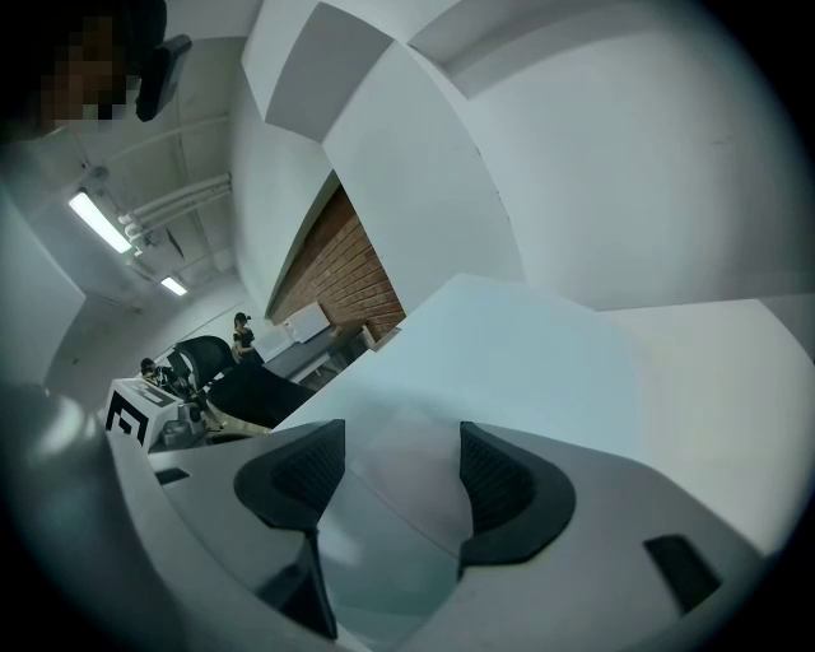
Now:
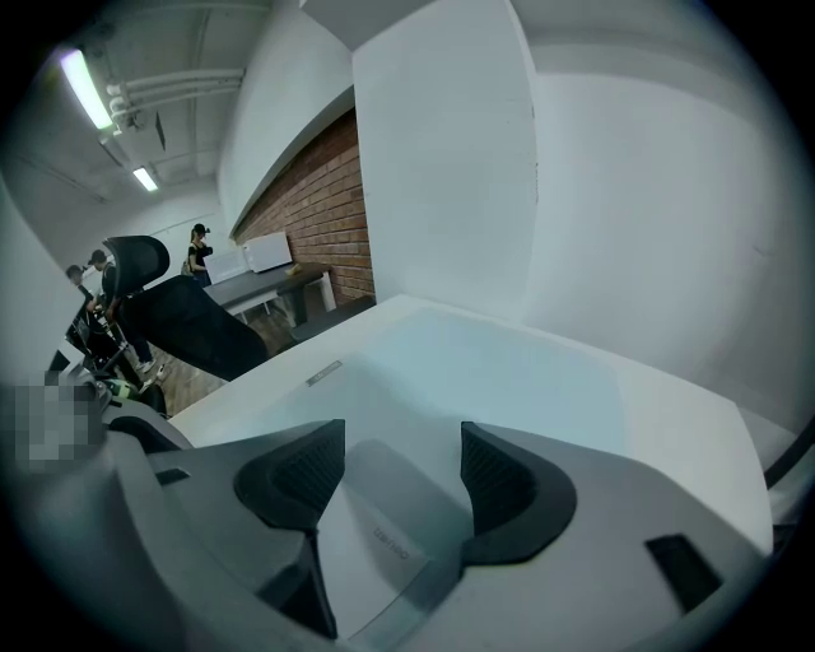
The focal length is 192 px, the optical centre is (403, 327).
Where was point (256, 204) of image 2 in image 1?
[282, 284]
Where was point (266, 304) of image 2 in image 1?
[318, 369]
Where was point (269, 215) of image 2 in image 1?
[297, 291]
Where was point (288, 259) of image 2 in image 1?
[326, 323]
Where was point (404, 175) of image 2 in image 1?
[404, 234]
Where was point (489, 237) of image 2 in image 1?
[485, 259]
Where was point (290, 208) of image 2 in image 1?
[315, 280]
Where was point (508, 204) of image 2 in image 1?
[489, 230]
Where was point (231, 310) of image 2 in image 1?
[293, 379]
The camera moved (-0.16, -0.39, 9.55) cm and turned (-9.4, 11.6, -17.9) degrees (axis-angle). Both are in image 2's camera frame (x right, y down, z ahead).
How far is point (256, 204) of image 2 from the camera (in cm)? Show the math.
Match in image 1: (282, 284)
Lens distortion: too large to triangulate
Depth by eye ~ 155.5 cm
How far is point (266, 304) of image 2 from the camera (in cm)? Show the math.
Match in image 1: (318, 369)
Lens distortion: too large to triangulate
Depth by eye ~ 243.9 cm
